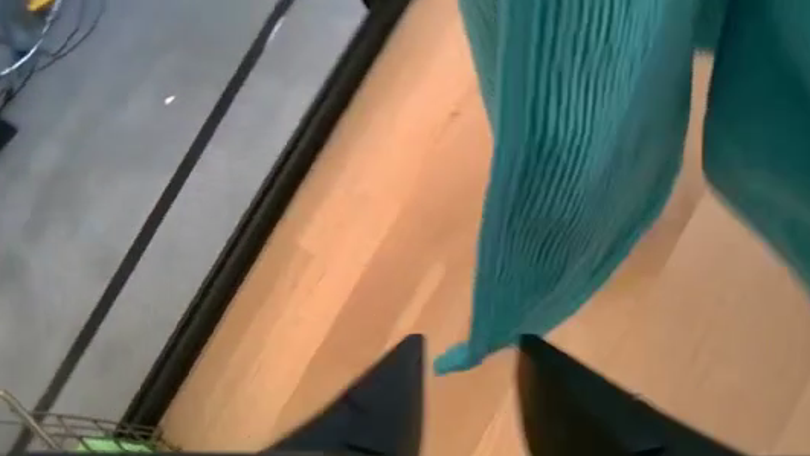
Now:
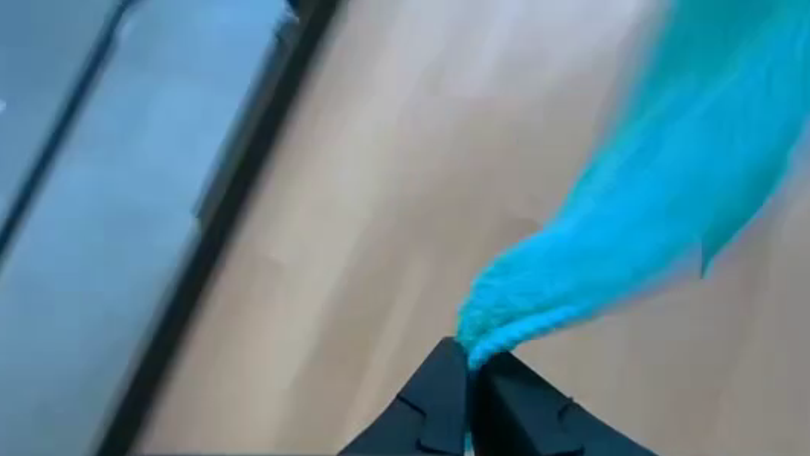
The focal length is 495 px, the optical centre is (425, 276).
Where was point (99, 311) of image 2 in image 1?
hidden
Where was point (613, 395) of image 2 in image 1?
hidden
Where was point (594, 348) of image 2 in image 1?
hidden
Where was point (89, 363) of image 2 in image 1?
hidden
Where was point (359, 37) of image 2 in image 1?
[416, 39]
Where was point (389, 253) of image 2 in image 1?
[410, 255]
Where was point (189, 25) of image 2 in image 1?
[326, 30]
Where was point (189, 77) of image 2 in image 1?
[320, 77]
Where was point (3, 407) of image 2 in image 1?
[139, 355]
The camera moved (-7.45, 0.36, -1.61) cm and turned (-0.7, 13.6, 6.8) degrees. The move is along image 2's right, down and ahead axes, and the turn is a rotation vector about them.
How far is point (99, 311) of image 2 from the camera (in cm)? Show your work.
Match in image 1: hidden, so can't triangulate
Estimated depth ≈ 136.8 cm
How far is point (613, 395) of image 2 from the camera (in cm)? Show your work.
Match in image 1: hidden, so can't triangulate
Estimated depth ≈ 33.3 cm
